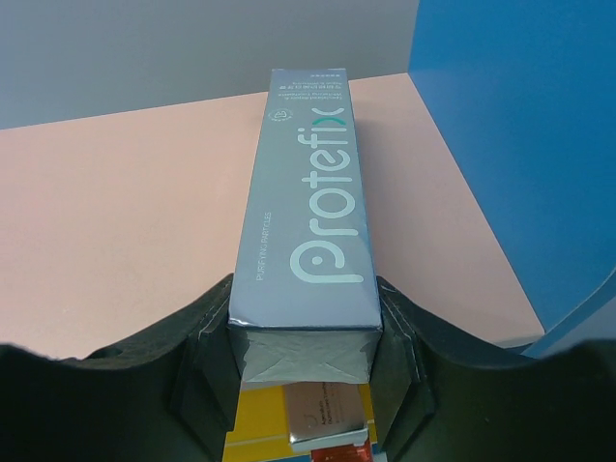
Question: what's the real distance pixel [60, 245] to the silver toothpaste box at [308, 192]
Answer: ~14.6 centimetres

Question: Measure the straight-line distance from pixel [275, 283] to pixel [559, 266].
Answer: Straight line: 10.8 centimetres.

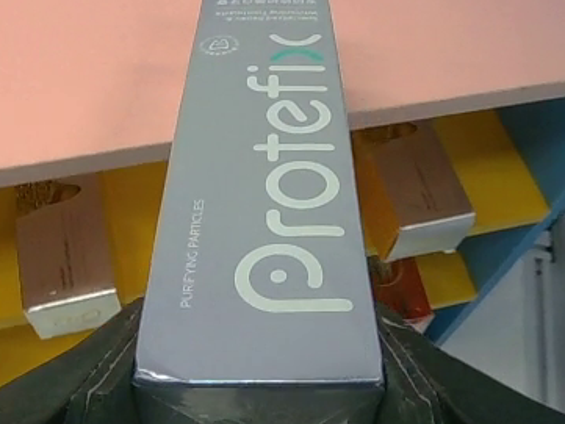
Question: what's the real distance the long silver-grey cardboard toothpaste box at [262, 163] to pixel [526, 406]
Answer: ~8.2 centimetres

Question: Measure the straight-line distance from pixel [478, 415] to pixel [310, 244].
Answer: Straight line: 5.7 centimetres.

